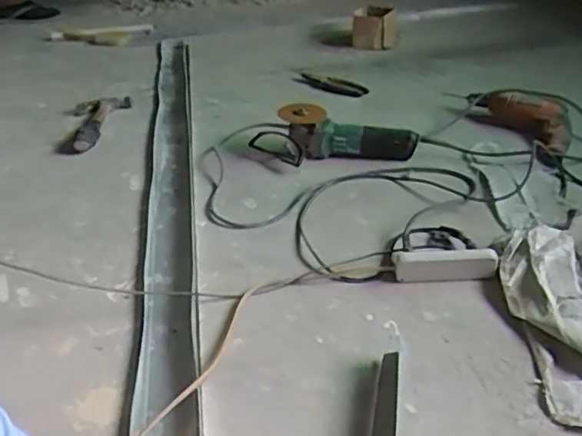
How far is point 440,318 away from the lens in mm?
827

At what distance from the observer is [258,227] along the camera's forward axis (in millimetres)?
1047

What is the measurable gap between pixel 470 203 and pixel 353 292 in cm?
30.6

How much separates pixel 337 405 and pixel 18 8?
7.405 feet

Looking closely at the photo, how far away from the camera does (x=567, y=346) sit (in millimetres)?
754

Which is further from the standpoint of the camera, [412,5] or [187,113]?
[412,5]

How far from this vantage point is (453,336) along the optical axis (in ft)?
2.631

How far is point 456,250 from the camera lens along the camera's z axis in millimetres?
912

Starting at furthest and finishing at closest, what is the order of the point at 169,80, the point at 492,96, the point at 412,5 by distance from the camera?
1. the point at 412,5
2. the point at 169,80
3. the point at 492,96

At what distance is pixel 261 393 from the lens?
75.1 cm

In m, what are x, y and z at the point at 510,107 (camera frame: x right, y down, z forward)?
(0.501, -0.254, 1.386)

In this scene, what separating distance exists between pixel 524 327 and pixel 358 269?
0.811 feet

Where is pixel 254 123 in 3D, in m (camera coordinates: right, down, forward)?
(-0.084, -0.214, 1.378)

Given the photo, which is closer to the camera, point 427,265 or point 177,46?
point 427,265

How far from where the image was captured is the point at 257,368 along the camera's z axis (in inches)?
30.62

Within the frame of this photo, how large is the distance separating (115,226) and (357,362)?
525mm

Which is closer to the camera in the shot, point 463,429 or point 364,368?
point 463,429

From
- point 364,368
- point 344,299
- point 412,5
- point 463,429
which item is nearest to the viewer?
point 463,429

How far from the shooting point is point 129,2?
8.049 feet

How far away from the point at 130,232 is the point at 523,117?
89.8cm

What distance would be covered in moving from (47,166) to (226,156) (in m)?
0.385

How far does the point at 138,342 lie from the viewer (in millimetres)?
839

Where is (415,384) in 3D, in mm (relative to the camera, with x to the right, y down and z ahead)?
(153, 204, 743)
